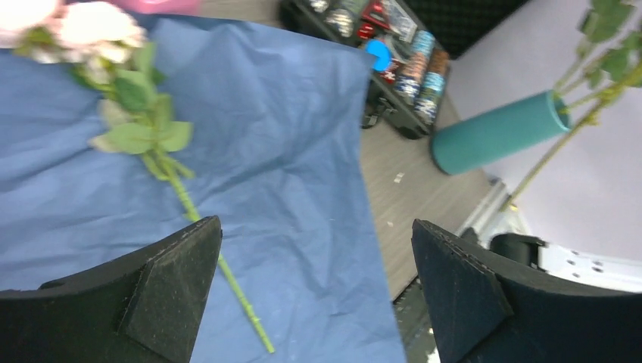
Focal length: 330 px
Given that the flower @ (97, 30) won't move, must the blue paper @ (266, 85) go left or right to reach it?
Left.
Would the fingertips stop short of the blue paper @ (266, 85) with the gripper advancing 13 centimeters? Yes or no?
Yes.
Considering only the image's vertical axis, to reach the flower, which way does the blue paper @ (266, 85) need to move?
Up.
